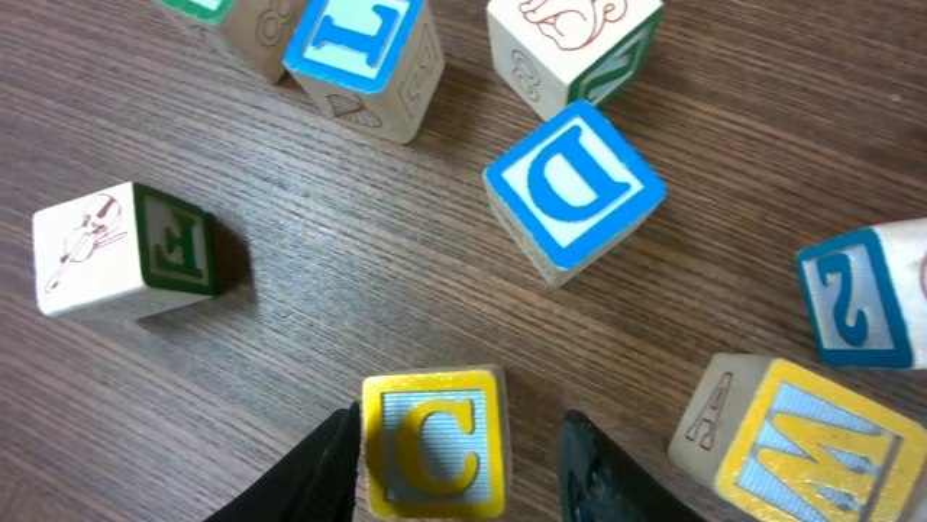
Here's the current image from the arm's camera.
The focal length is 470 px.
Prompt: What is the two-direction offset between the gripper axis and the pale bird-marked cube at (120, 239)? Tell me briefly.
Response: The gripper should go 3.4 in left and 1.0 in up.

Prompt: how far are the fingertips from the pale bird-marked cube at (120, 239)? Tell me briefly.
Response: Looks like 3.8 in.

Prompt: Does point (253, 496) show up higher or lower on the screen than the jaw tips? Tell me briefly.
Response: Point (253, 496) is lower in the 2D image.

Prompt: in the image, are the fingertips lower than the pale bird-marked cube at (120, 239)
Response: Yes.

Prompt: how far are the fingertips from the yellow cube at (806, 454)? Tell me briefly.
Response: Looks like 2.6 in.

